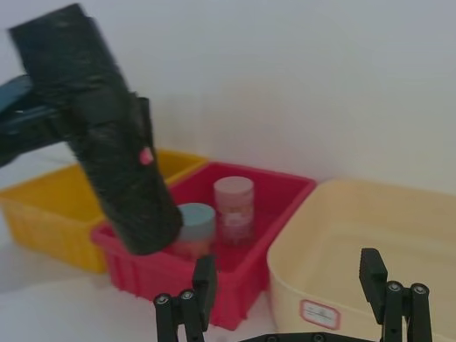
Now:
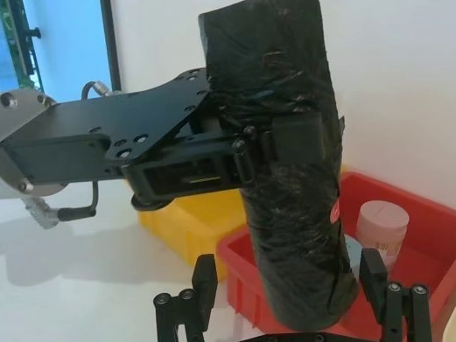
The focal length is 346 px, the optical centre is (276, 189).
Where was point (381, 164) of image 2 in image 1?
[232, 149]
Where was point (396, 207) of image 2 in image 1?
[242, 179]
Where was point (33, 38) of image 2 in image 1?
out of view
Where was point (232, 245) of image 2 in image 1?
[103, 230]
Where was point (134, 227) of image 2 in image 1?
[7, 246]
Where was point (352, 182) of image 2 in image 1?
[212, 169]
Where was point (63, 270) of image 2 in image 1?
out of view
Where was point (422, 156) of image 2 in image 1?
[260, 137]
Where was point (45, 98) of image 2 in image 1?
out of view
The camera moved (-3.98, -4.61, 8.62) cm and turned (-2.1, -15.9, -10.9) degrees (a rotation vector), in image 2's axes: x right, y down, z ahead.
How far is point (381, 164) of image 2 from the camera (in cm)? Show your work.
Same point in image 1: (232, 149)
Lens distortion: small
With the camera's turn undone = (232, 149) rotated by (2.1, 15.9, 10.9) degrees = (338, 137)
Parallax in x = 338 - 381 = -43 px
Pixels from centre = 338 - 276 = 62 px
Depth = (focal length * move right - pixels from centre * move ahead) / parallax = (346 * (-3.98) - 62 * 8.62) / (-43) = (-1377.08 - 534.44) / (-43) = -1911.52 / (-43) = 44.5 cm
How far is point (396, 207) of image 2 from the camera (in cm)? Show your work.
Same point in image 1: (242, 179)
Lens distortion: small
With the camera's turn undone = (242, 179) rotated by (2.1, 15.9, 10.9) degrees = (342, 169)
Parallax in x = 342 - 396 = -54 px
Pixels from centre = 342 - 276 = 66 px
Depth = (focal length * move right - pixels from centre * move ahead) / parallax = (346 * (-3.98) - 66 * 8.62) / (-54) = (-1377.08 - 568.92) / (-54) = -1946 / (-54) = 36.0 cm
